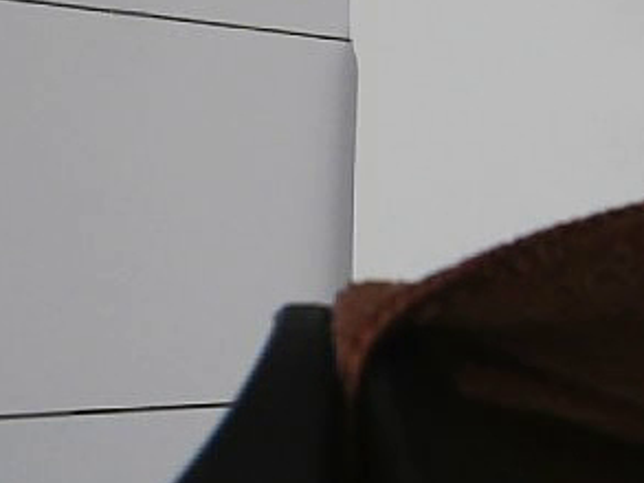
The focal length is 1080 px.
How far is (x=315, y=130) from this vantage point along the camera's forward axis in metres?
1.106

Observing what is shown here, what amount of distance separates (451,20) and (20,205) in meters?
0.428

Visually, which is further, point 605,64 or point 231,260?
point 231,260

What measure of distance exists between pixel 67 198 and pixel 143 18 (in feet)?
0.621

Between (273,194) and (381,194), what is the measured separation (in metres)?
0.113

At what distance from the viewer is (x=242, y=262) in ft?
3.505

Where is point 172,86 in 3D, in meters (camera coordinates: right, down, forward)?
(-0.145, -0.150, 1.044)

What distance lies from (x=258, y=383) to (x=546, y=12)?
2.703ft

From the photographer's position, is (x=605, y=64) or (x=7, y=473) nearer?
(x=605, y=64)

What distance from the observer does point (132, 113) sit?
1027mm

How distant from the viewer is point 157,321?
3.381ft

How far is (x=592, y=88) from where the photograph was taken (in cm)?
83.0

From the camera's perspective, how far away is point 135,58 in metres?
1.029

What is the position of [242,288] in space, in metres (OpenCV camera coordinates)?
(-0.077, 0.045, 1.068)

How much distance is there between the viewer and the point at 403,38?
107.4 centimetres

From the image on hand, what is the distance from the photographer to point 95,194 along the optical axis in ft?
3.311

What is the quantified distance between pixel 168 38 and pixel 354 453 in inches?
38.30

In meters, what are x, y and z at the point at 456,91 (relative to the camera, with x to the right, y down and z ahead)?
(0.124, -0.139, 0.993)

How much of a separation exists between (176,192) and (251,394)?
37.63 inches

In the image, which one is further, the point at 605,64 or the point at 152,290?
the point at 152,290

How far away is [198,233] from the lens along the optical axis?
1051 millimetres
